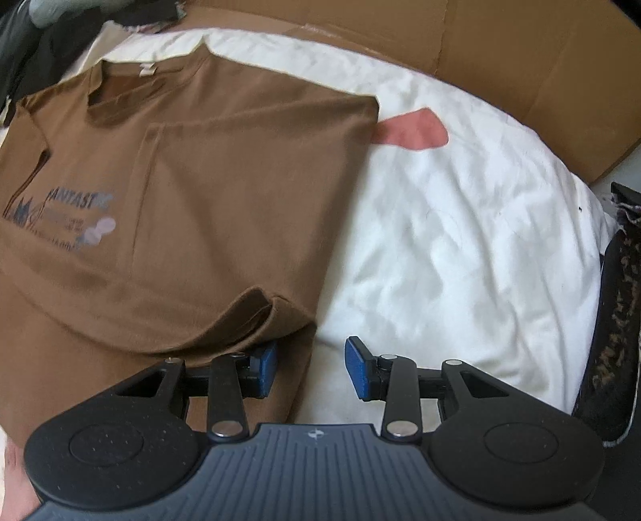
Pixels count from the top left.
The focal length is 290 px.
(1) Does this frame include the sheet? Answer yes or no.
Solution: yes
